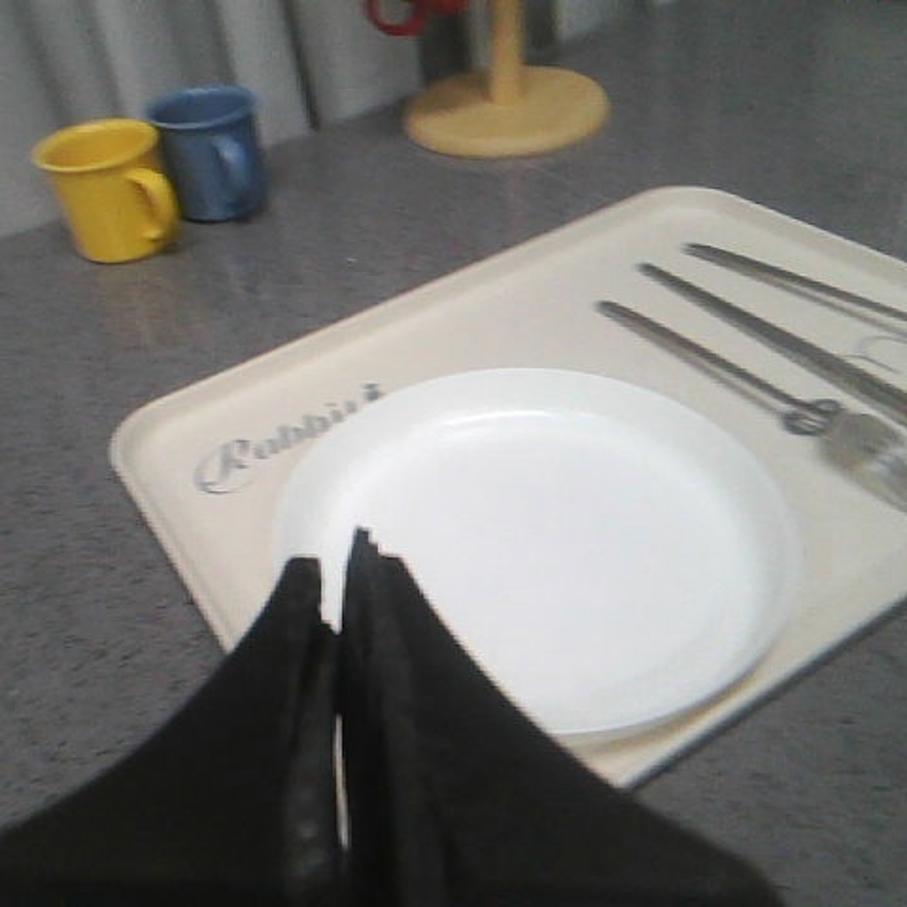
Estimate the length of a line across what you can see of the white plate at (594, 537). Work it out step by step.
Actual span ≈ 18.5 cm
Edge pixels: (336, 428), (768, 645)
Span in pixels = √((768 - 336)² + (645 - 428)²) = 483 px
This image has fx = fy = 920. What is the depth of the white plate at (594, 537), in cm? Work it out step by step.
Distance = focal length × actual span / span in pixels = 920 × 18.5 / 483 = 35.2 cm
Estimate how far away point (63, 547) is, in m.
0.397
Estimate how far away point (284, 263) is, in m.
0.579
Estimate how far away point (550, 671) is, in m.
0.310
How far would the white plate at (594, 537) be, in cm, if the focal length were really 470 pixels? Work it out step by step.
Distance = focal length × actual span / span in pixels = 470 × 18.5 / 483 = 18.0 cm
